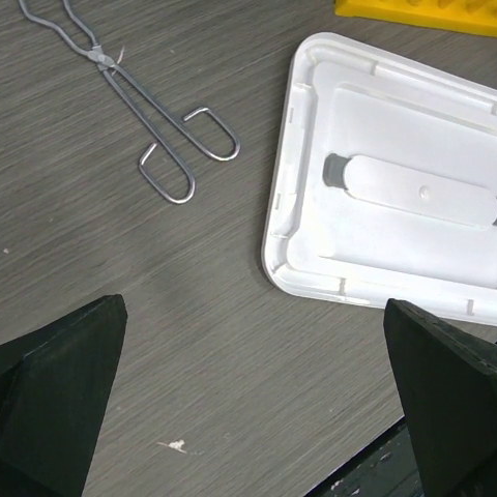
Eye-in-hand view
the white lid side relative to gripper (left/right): right
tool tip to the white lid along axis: 247 mm
